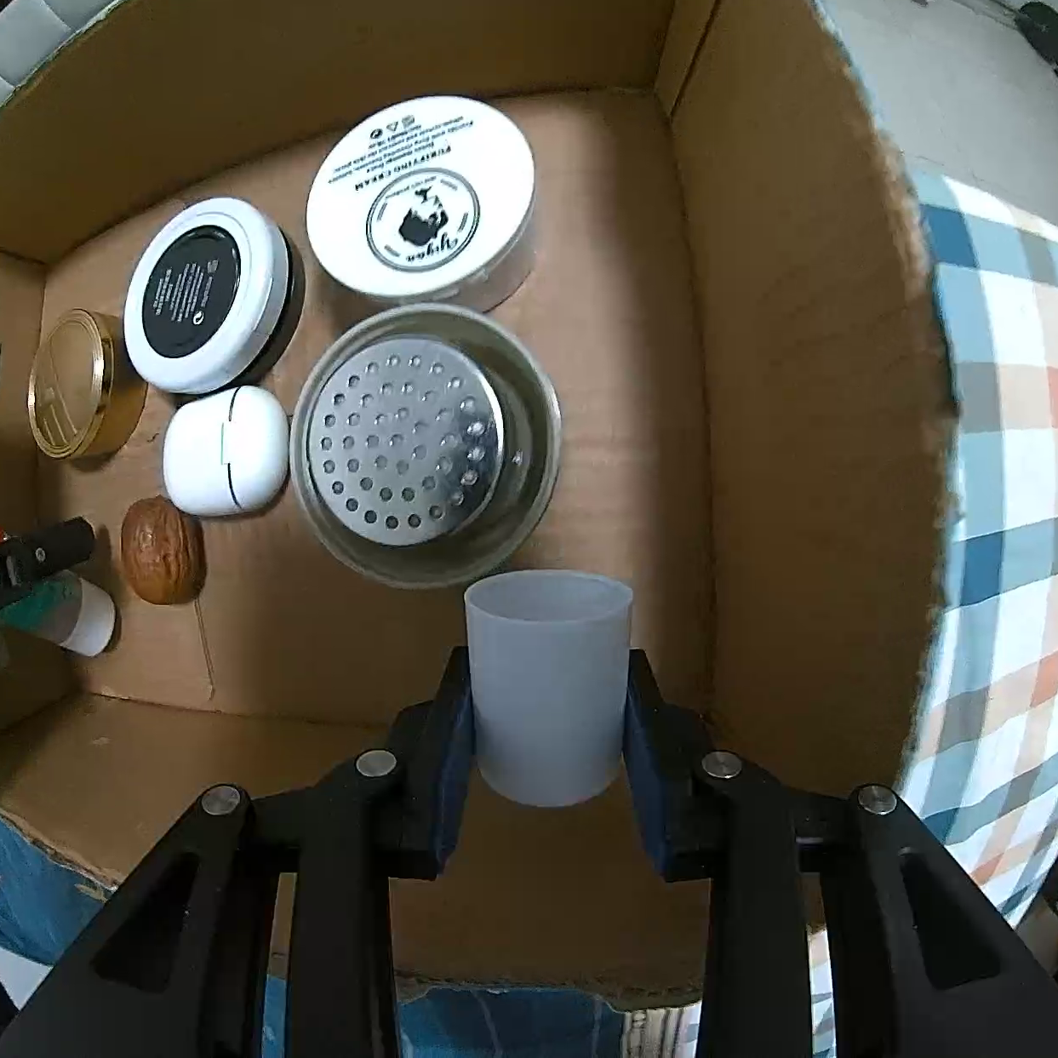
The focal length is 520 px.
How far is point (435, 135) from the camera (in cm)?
10.7
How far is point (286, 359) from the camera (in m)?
0.155
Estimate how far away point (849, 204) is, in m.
0.064
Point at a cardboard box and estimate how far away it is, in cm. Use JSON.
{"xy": [723, 306], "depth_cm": 13.0}
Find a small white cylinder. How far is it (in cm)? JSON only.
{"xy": [548, 633], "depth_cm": 8.9}
